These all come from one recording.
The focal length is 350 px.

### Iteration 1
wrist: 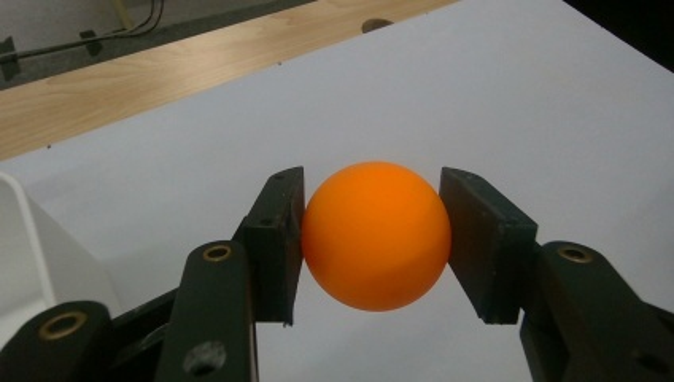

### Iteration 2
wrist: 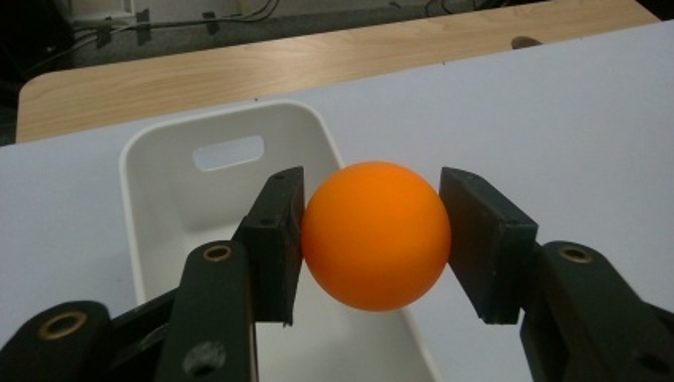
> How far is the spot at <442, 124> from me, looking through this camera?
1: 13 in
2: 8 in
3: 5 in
1
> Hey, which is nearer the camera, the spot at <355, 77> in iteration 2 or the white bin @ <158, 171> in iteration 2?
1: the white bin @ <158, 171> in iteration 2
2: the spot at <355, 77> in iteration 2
1
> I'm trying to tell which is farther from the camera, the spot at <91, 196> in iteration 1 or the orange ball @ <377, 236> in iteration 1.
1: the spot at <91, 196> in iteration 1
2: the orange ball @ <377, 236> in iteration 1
1
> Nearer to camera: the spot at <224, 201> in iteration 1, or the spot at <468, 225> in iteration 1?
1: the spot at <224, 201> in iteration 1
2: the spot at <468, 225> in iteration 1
2
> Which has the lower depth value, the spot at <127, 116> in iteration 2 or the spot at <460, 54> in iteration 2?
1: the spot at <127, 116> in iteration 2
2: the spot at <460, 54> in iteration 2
1
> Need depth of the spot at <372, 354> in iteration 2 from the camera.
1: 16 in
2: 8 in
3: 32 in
2
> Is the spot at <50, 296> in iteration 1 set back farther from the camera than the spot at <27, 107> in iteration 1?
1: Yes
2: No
2
